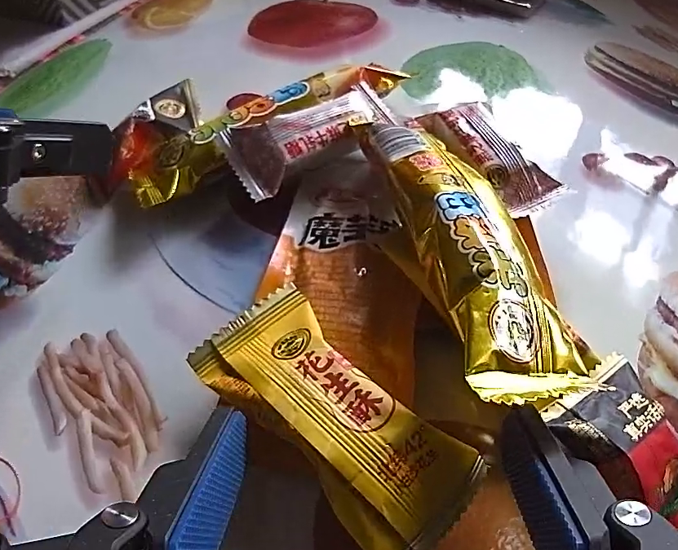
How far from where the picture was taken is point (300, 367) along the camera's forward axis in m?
0.123

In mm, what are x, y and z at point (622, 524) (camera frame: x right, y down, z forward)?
(47, 42, 66)

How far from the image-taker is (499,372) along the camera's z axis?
3.70 inches

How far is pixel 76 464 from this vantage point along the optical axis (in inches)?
5.16

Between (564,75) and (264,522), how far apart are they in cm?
27.5

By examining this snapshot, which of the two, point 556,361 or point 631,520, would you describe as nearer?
point 631,520

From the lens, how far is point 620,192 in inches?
7.67

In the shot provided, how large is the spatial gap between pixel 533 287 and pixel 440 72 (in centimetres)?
18.4

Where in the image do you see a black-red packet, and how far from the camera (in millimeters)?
(635, 447), 109 millimeters

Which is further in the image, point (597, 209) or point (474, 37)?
point (474, 37)

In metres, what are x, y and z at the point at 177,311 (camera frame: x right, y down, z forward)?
(-0.055, 0.012, 0.164)

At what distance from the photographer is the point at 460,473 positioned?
109 mm

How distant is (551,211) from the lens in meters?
0.187

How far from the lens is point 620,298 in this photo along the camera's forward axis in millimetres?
161

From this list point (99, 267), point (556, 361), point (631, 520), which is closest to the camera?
point (631, 520)

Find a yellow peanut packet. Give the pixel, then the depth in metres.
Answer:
[349,415], 0.113 metres

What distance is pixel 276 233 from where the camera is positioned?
7.21 inches

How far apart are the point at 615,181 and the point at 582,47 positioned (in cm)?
14.7

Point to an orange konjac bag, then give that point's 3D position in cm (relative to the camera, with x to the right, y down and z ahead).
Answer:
(325, 252), at (-0.5, -0.8, 16.7)

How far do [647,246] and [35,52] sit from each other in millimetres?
437
